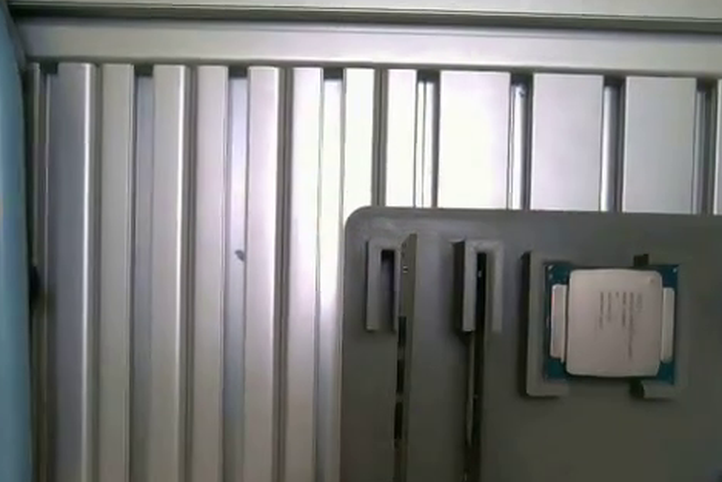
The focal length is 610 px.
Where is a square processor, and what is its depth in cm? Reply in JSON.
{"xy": [610, 314], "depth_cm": 23.5}
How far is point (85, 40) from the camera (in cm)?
25.3
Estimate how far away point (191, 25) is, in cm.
25.5
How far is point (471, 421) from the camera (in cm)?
24.3
